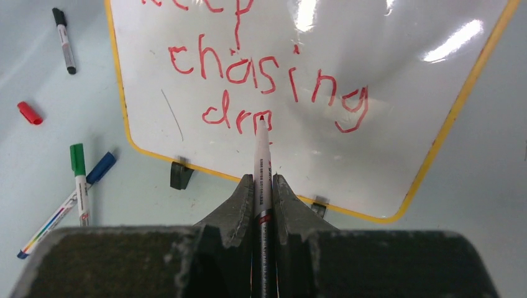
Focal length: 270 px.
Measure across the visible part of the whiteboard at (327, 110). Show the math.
Real size ≈ 31.0 cm
Opposite edges: (123, 110), (458, 110)
Size in the image = 458 - 123 = 335 px
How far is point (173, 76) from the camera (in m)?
0.249
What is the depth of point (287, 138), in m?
0.250
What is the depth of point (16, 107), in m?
0.373
